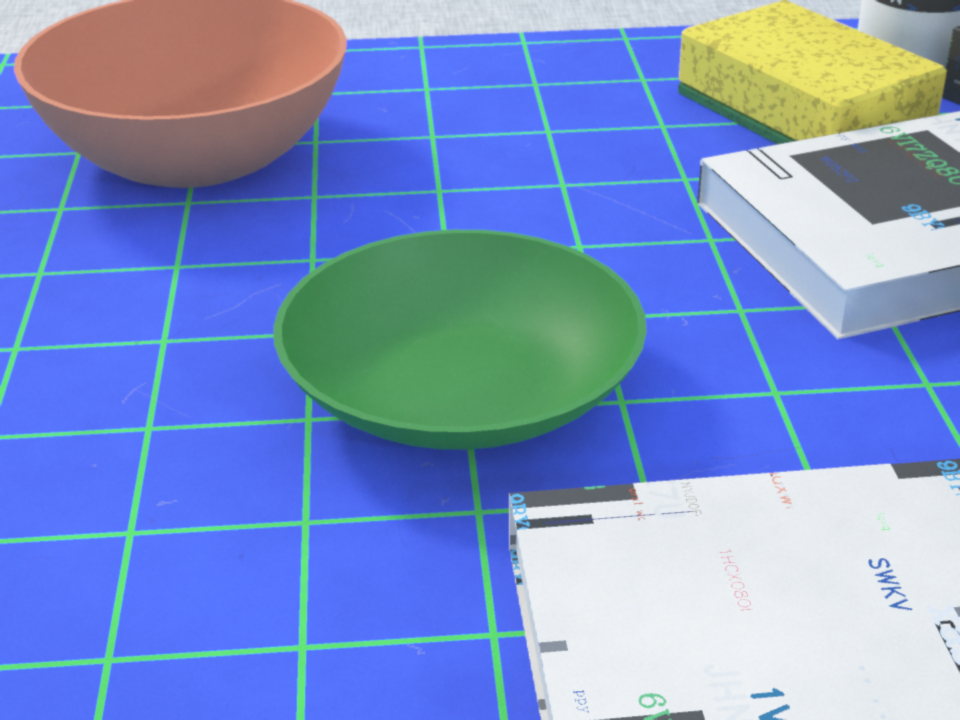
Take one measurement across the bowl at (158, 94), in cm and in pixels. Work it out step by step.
True size ≈ 13.2 cm
Endpoints: (25, 94), (331, 94)
Size in pixels = 331 - 25 = 306 px
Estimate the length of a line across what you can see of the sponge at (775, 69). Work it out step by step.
True size ≈ 11.8 cm
Endpoints: (683, 31), (899, 121)
Size in pixels = √((899 - 683)² + (121 - 31)²) = 234 px
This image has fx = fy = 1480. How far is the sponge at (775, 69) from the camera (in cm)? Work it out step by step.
Distance from the camera = focal length · true size / size in pixels = 1480 · 11.8 / 234 = 74.6 cm
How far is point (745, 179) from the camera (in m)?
0.632
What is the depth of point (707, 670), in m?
0.396
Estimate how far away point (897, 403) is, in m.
0.535
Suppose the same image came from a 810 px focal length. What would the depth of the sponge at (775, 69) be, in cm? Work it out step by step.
Distance from the camera = focal length · true size / size in pixels = 810 · 11.8 / 234 = 40.8 cm
